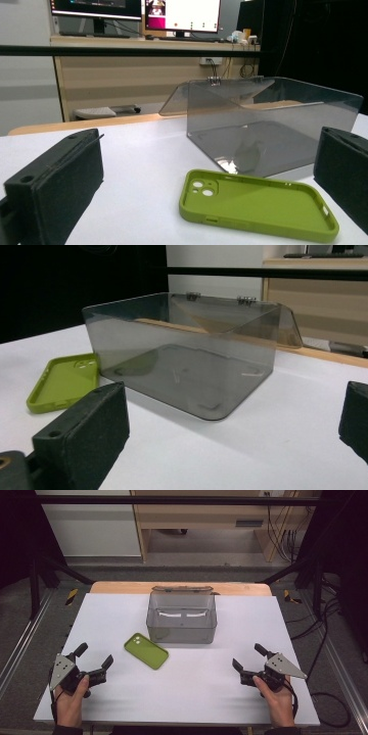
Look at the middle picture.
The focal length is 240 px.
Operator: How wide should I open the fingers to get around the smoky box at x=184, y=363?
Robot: 10.0 inches
